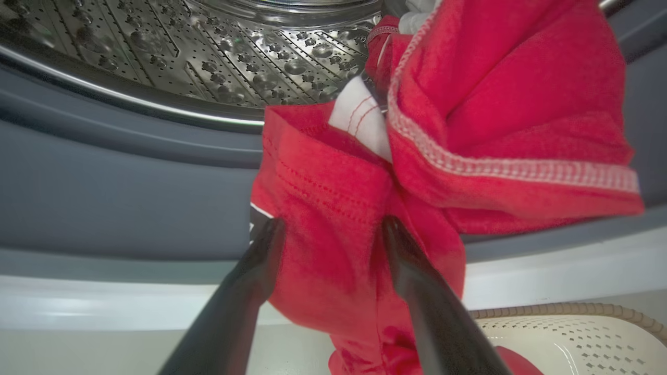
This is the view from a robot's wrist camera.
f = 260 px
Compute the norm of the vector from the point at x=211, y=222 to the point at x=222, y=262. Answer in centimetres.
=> Approximately 2.1 cm.
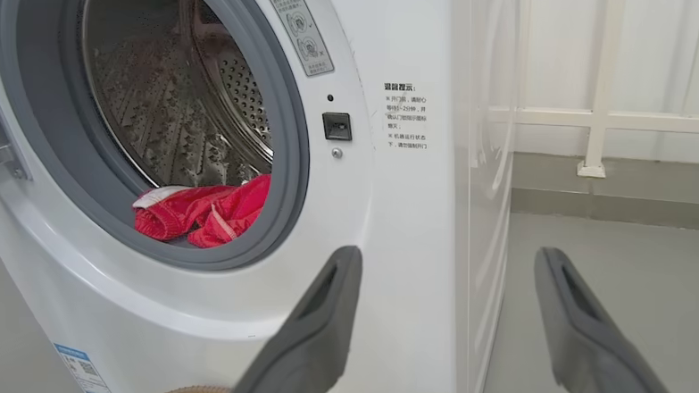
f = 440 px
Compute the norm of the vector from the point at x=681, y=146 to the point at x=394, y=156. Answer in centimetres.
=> Approximately 108.7 cm.
